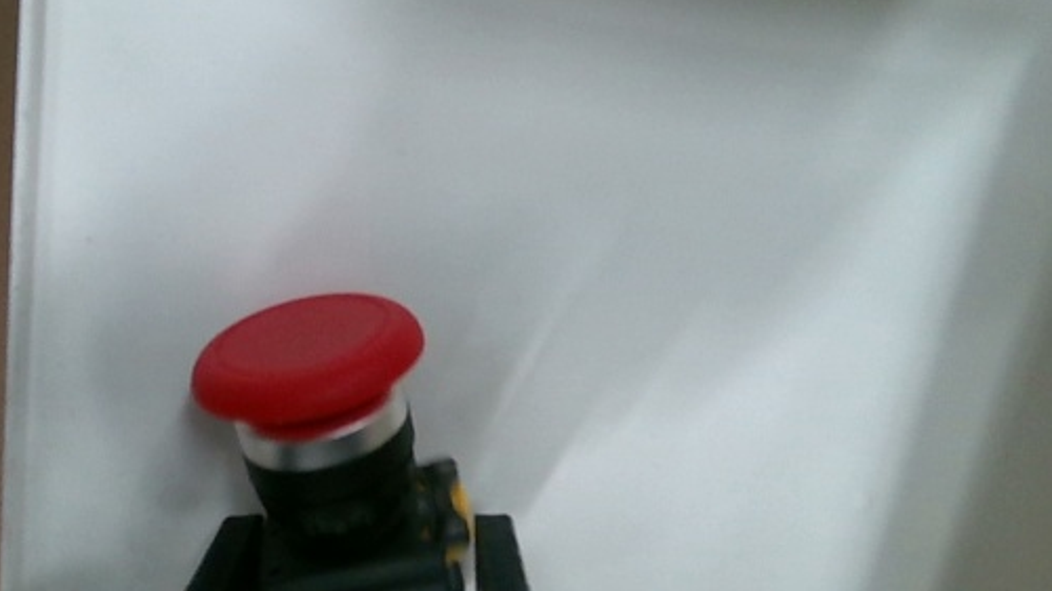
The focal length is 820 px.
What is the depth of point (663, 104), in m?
0.156
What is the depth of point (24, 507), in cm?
15.7
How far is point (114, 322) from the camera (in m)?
0.150
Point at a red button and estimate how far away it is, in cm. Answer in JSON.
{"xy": [312, 362], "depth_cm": 13.1}
